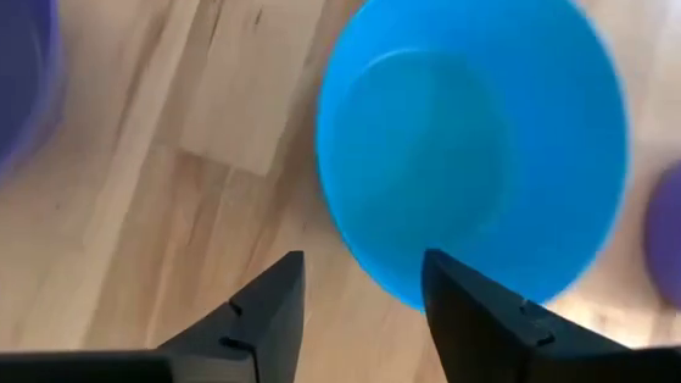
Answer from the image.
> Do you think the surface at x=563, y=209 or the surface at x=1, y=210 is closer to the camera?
the surface at x=1, y=210
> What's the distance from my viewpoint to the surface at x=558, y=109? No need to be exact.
16 cm
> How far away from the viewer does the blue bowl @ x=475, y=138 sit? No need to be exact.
18 cm
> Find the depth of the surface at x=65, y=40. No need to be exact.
13 cm
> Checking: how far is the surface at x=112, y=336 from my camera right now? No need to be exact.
13 cm
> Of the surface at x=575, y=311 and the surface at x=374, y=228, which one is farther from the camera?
the surface at x=575, y=311
